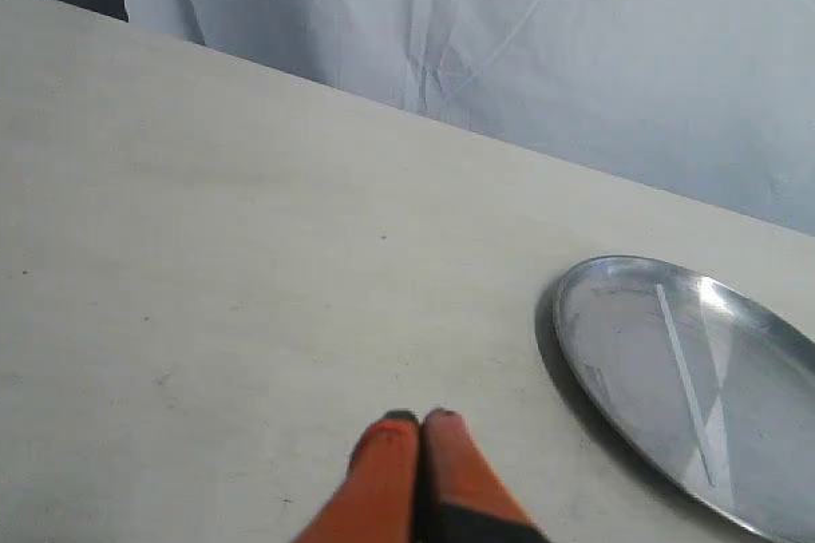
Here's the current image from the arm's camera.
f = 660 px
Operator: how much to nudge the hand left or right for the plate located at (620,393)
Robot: right by 131 mm
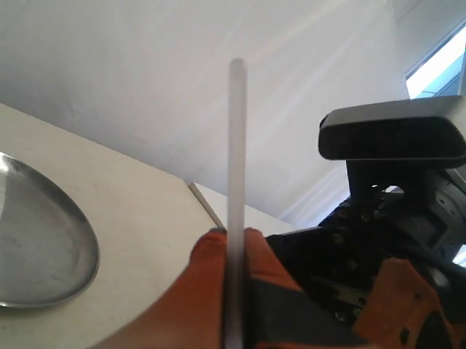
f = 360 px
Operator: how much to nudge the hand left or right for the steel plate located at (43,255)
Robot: left by 239 mm
